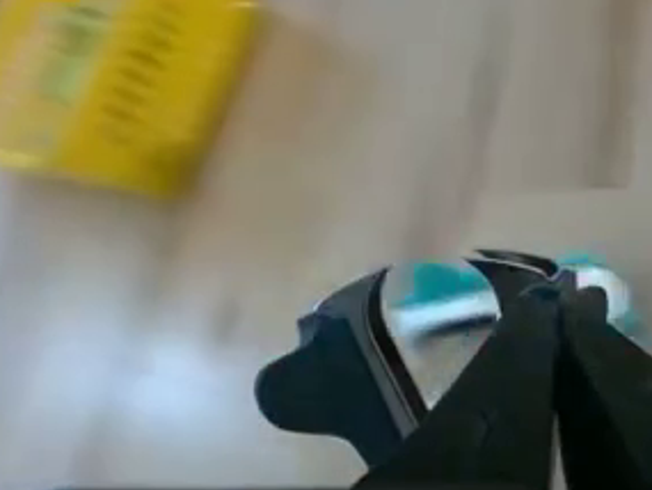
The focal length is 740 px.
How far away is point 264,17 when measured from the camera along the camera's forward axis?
1.085 feet

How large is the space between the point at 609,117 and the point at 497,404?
0.161 meters

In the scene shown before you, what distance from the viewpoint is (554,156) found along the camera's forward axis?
0.216 m

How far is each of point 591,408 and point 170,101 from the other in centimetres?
25.8

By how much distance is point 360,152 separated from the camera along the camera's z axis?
0.872ft

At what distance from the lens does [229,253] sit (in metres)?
0.291

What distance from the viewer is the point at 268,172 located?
0.957ft

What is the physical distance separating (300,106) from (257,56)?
0.043 meters

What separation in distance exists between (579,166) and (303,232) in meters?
0.103

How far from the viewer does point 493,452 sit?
0.207 feet

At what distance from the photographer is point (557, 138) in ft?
0.713

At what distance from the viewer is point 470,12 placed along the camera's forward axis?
25.9 centimetres

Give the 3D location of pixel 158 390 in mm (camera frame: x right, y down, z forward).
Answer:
(-59, 53, 294)

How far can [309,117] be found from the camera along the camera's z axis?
0.946 feet

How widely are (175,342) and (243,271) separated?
40mm

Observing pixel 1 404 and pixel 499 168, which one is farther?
pixel 1 404

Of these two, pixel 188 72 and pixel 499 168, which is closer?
pixel 499 168

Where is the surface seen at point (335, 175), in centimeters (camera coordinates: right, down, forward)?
(0.4, -2.5, 26.9)

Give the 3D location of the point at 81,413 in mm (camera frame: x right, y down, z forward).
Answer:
(-92, 65, 316)

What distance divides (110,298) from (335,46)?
14.0cm

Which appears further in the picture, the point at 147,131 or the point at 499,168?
the point at 147,131
